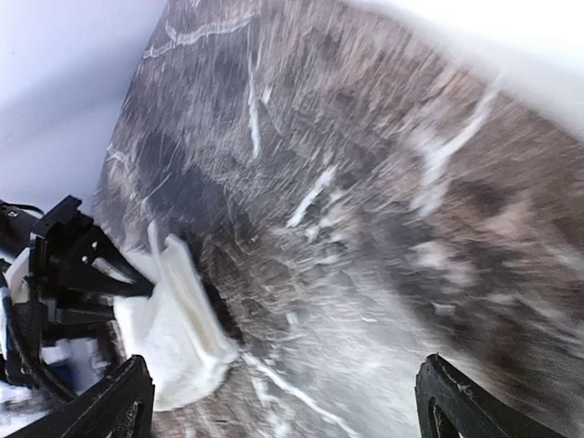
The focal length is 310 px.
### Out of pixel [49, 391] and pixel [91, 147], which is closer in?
pixel [49, 391]

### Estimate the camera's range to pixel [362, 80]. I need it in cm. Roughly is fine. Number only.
14

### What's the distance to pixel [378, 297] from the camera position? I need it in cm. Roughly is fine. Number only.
13

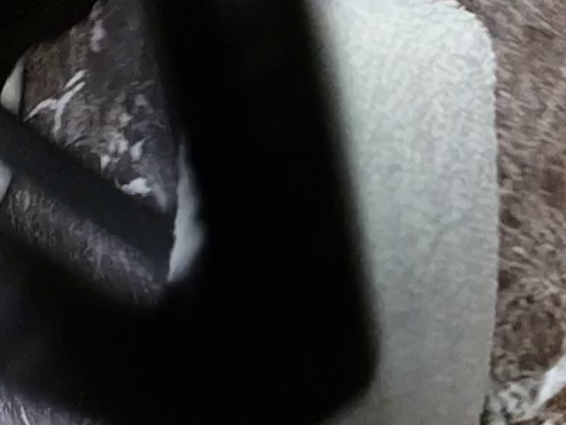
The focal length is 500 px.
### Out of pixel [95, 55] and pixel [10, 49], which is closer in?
pixel [10, 49]

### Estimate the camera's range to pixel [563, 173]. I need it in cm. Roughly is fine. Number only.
9

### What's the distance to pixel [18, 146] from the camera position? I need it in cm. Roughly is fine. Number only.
8

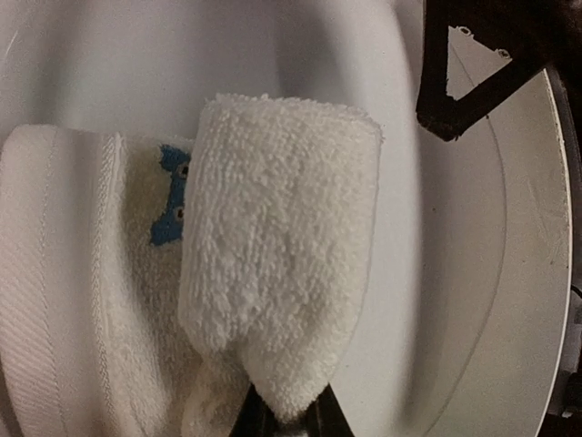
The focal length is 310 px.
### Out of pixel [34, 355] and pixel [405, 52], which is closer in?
pixel [34, 355]

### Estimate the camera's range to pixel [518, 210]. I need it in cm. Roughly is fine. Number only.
14

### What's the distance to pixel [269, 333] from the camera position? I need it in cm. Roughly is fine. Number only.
7

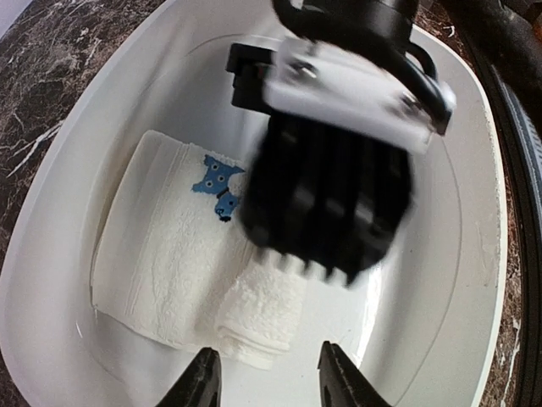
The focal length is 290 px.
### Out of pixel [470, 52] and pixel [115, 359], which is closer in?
pixel [115, 359]

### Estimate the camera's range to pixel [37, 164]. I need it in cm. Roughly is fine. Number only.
20

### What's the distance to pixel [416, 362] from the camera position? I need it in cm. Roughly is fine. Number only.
17

